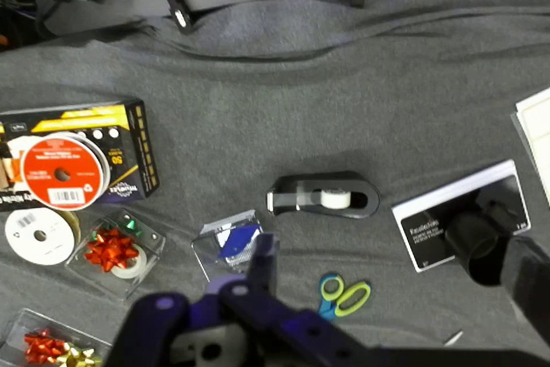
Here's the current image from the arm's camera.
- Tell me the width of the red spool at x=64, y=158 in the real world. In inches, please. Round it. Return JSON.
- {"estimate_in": 4}
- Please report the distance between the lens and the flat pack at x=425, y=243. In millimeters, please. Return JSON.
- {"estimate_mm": 687}
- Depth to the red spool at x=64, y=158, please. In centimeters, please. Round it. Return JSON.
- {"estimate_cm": 54}
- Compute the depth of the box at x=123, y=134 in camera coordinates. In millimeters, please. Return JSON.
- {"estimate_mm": 557}
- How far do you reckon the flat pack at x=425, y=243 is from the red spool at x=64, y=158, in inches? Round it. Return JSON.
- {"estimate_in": 21}
